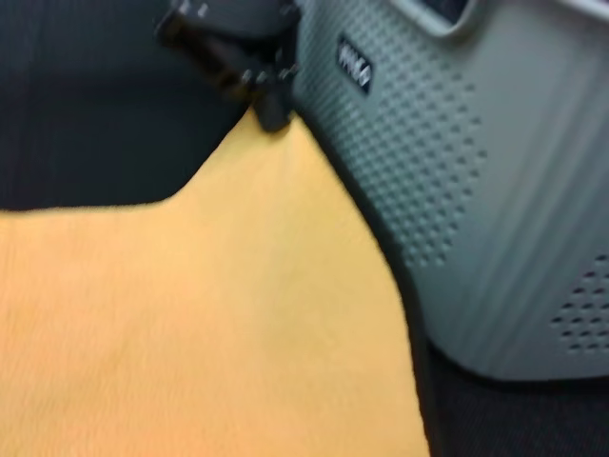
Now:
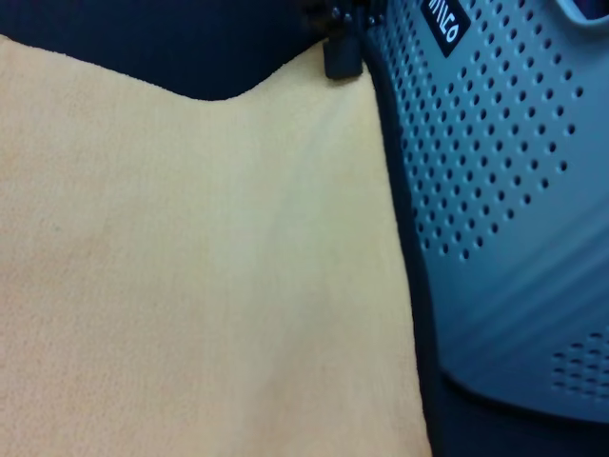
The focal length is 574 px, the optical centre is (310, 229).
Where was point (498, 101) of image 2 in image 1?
[417, 118]
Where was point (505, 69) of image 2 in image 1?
[413, 90]
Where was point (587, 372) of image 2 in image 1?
[594, 327]
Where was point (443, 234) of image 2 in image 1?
[419, 246]
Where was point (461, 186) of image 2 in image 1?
[417, 199]
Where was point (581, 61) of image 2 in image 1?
[463, 62]
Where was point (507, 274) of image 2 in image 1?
[479, 263]
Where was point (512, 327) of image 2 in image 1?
[504, 309]
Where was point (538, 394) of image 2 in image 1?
[562, 362]
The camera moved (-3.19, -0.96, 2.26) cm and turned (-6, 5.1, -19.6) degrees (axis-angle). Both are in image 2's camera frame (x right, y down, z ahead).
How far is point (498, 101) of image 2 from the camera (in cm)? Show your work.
Same point in image 1: (417, 118)
Lens distortion: small
With the camera's turn undone = (417, 118) rotated by (6, -5.1, 19.6) degrees = (409, 92)
Disparity in x = 409 − 498 = -89 px
Pixels from centre = 409 − 310 = 99 px
Depth = (focal length × move right − pixels from centre × move ahead) ÷ disparity = (574 × (-3.19) − 99 × 2.26) ÷ (-89) = (-1831.06 − 223.74) ÷ (-89) = -2054.8 ÷ (-89) = 23.1 cm
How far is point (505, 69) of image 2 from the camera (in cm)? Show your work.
Same point in image 1: (413, 90)
Lens distortion: small
With the camera's turn undone = (413, 90) rotated by (6, -5.1, 19.6) degrees = (415, 63)
Disparity in x = 415 − 505 = -90 px
Pixels from centre = 415 − 310 = 105 px
Depth = (focal length × move right − pixels from centre × move ahead) ÷ disparity = (574 × (-3.19) − 105 × 2.26) ÷ (-90) = (-1831.06 − 237.3) ÷ (-90) = -2068.36 ÷ (-90) = 23.0 cm
